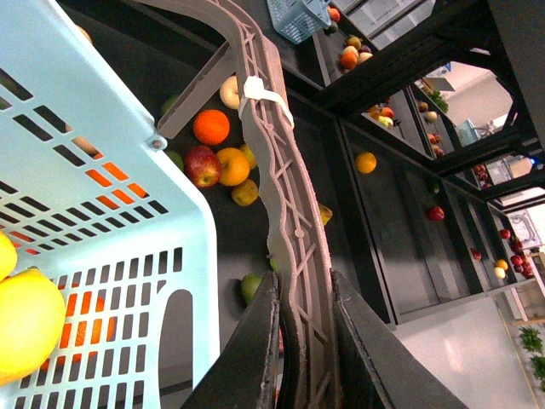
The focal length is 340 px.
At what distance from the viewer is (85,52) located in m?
0.19

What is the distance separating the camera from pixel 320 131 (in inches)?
45.79

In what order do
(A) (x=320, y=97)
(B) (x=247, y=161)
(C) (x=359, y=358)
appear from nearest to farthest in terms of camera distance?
(C) (x=359, y=358) → (B) (x=247, y=161) → (A) (x=320, y=97)

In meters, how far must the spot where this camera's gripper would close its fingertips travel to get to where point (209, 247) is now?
0.19

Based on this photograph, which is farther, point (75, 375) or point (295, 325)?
point (75, 375)

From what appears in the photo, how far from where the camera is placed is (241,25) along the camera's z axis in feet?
0.48

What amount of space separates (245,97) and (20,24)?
133mm

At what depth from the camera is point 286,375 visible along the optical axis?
79 millimetres

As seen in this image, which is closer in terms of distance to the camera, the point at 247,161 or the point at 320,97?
the point at 247,161

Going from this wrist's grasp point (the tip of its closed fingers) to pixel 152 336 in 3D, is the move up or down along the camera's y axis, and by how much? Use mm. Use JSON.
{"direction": "down", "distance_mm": 82}

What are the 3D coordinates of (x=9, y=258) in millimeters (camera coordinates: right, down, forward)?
(-219, 42, 280)

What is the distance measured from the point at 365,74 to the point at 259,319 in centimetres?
109.8

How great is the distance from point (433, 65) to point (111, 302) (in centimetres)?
108.0

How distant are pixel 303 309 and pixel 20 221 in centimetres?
29.2

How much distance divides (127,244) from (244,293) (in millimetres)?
374

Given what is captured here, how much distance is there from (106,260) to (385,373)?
30.0 cm

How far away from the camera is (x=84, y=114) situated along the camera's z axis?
0.21 metres

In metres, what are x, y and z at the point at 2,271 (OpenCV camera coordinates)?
(-0.219, 0.051, 0.273)

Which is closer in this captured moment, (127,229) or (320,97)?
(127,229)

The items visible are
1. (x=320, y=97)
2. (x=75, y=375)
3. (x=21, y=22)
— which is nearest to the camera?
(x=21, y=22)

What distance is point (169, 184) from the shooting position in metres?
0.27

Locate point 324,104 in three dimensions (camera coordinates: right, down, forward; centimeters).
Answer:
(17.7, -35.0, 114.1)

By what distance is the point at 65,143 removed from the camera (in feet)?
0.75

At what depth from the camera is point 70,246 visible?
12.35 inches

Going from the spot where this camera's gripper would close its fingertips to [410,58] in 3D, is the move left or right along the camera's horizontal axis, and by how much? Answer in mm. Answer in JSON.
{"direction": "right", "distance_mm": 398}

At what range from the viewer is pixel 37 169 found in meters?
0.24

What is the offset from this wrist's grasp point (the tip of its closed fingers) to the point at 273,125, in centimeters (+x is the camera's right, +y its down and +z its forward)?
(-0.8, -5.1, 1.8)
